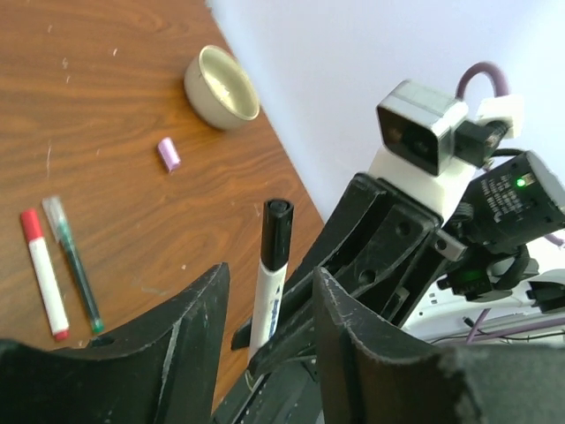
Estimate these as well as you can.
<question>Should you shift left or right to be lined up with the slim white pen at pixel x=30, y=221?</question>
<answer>Left</answer>
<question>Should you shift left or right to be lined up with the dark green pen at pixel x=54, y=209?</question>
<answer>Left</answer>
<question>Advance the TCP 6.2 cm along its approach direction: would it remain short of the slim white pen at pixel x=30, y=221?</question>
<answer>Yes</answer>
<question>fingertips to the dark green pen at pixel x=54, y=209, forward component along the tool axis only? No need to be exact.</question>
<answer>About 0.15 m</answer>
